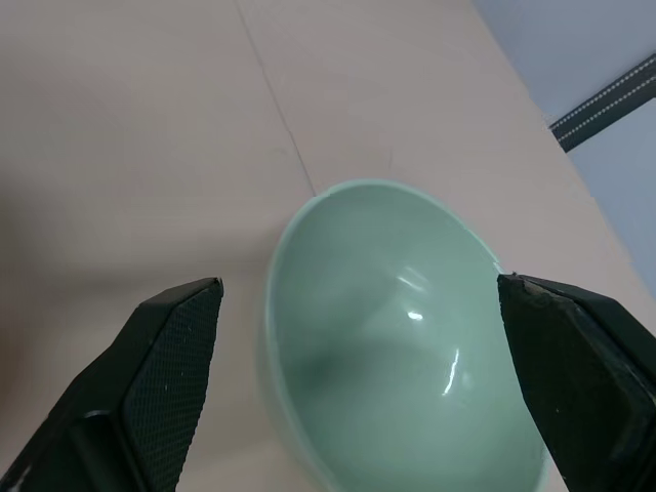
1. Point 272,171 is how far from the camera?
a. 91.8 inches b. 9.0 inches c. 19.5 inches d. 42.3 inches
b. 9.0 inches
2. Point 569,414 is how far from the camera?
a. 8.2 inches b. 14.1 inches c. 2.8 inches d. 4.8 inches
c. 2.8 inches
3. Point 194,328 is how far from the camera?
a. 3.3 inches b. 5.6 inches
a. 3.3 inches
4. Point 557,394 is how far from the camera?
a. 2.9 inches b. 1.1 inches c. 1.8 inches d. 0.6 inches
a. 2.9 inches
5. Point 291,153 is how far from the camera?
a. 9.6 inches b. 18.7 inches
a. 9.6 inches
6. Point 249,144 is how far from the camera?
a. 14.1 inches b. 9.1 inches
b. 9.1 inches
